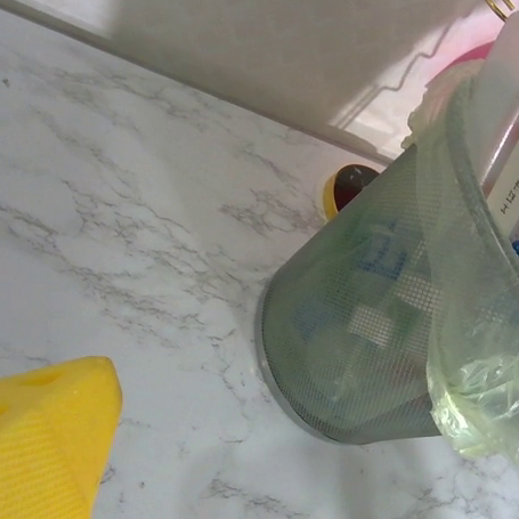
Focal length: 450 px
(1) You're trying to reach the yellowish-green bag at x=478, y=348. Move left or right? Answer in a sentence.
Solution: Measured against the claw, the yellowish-green bag at x=478, y=348 lies right.
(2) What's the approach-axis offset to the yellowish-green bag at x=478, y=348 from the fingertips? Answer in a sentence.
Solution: The fingertips would draw level with the yellowish-green bag at x=478, y=348 after a forward move of 114 mm.
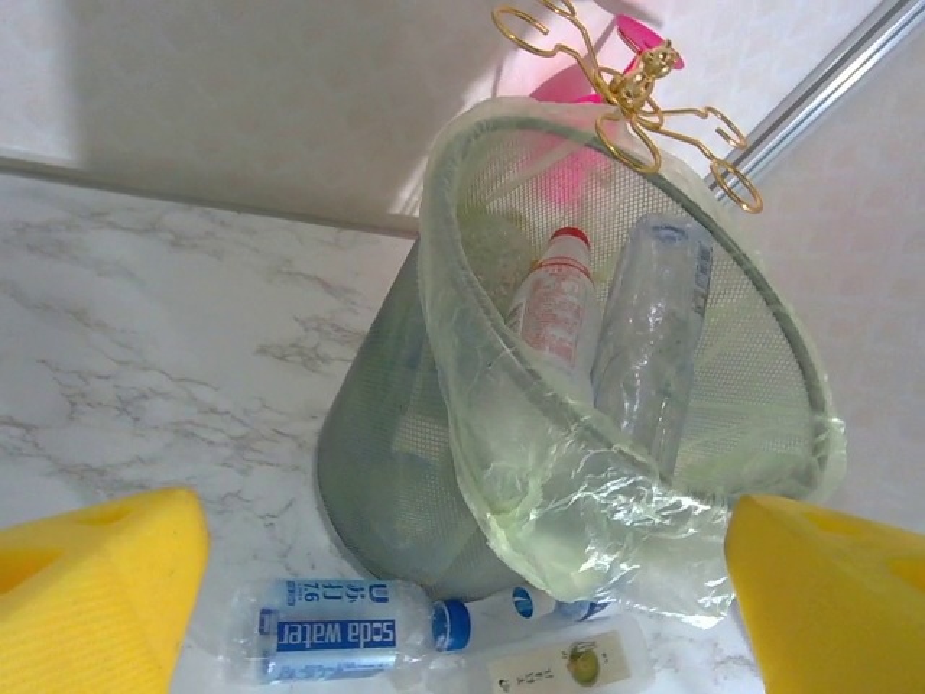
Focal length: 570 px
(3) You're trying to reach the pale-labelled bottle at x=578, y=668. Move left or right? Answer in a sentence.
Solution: Measured against the claw, the pale-labelled bottle at x=578, y=668 lies right.
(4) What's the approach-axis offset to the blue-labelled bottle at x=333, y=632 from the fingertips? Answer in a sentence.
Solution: The fingertips would draw level with the blue-labelled bottle at x=333, y=632 after a forward move of 143 mm.
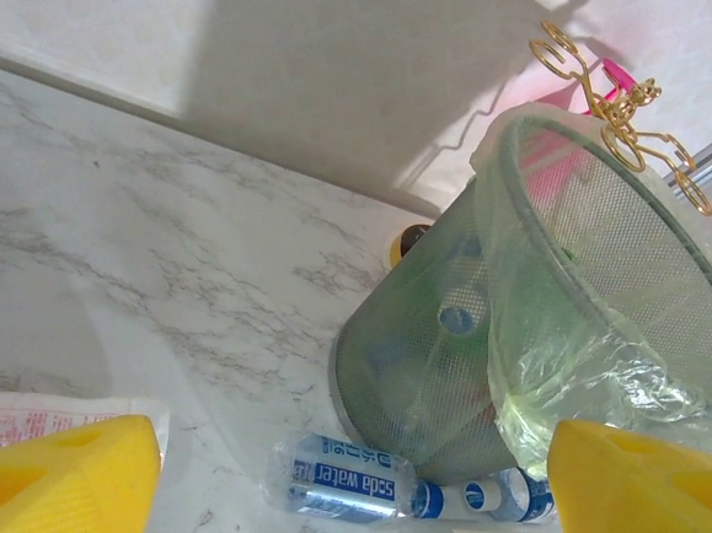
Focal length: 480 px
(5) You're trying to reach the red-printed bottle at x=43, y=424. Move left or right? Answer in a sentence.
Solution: Measured against the claw, the red-printed bottle at x=43, y=424 lies left.
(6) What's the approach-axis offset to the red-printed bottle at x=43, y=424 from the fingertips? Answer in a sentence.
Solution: The fingertips would draw level with the red-printed bottle at x=43, y=424 after a forward move of 146 mm.
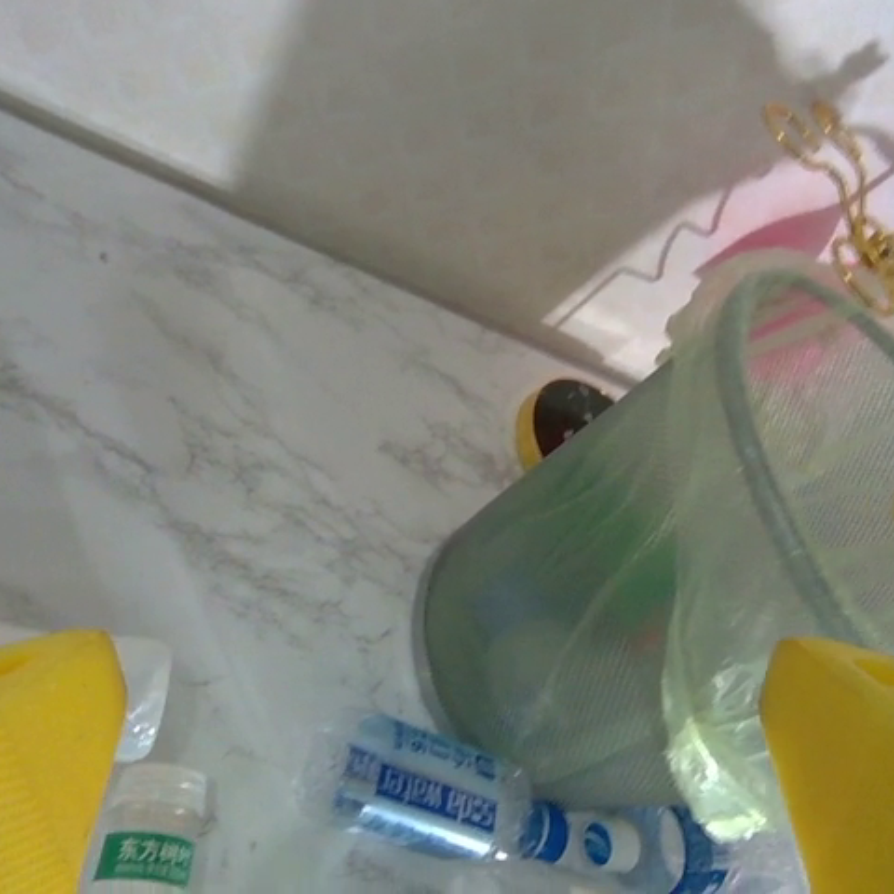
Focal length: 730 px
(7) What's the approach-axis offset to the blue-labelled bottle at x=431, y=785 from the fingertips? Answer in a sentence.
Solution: The fingertips would draw level with the blue-labelled bottle at x=431, y=785 after a forward move of 177 mm.
